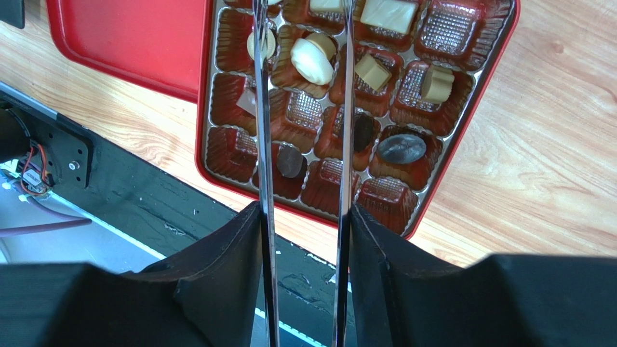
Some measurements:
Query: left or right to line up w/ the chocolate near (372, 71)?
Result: right
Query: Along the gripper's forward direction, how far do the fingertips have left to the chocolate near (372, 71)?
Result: 11.5 centimeters
